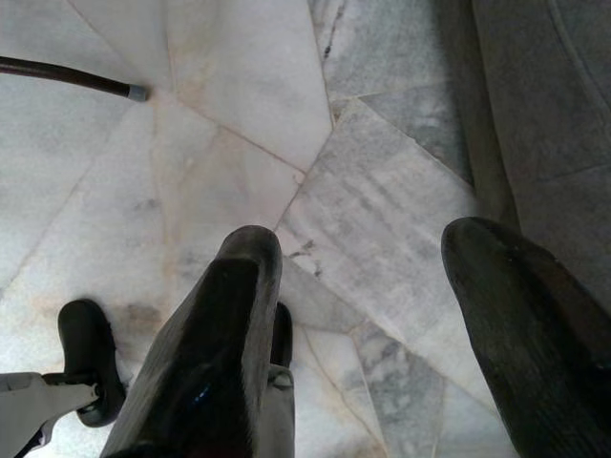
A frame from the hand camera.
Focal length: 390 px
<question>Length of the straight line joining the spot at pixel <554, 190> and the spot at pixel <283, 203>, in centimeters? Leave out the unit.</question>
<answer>39.5</answer>
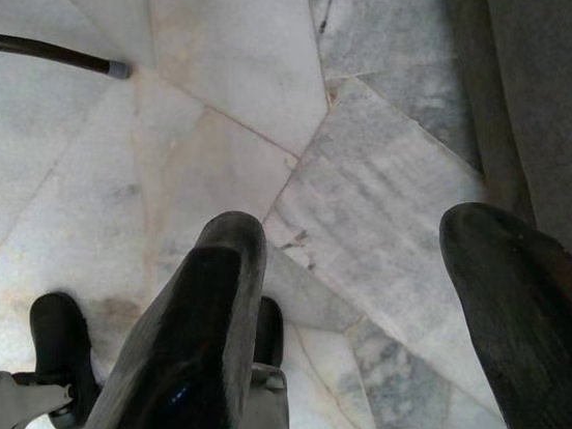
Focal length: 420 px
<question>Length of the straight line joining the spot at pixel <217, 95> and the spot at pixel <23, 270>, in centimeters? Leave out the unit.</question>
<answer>39.7</answer>
